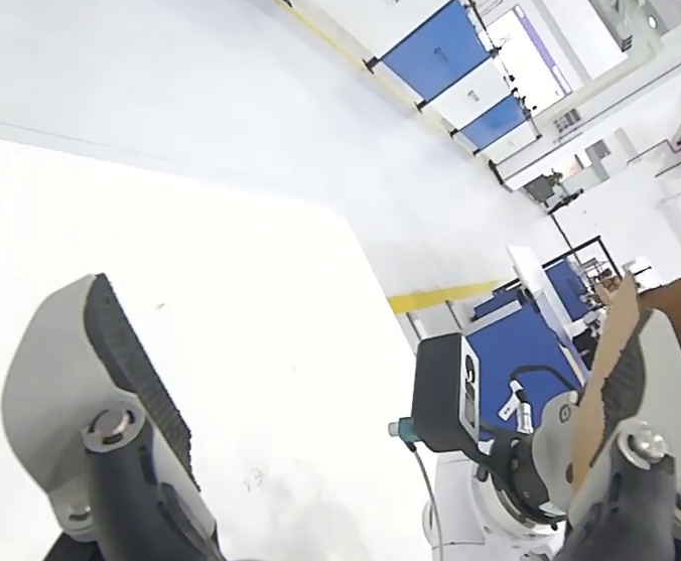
<question>How far is the spot at pixel (85, 16) from the spot at pixel (96, 164)? I need it in m.</question>
<answer>1.64 meters</answer>
<question>Please determine whether the spot at pixel (307, 127) is closer to the camera than the spot at pixel (465, 308). Return a boolean.</question>
<answer>True</answer>
<question>which of the spot at pixel (85, 16) and the spot at pixel (96, 164) does the camera see from farther away</question>
<answer>The spot at pixel (85, 16)</answer>
<question>Checking: how far is the spot at pixel (676, 109) from my camera right now? I need it in m.</question>
<answer>5.94 meters</answer>
<question>I'd like the distance from the camera to the spot at pixel (387, 187). I need it in m.</question>
<answer>3.39 meters</answer>
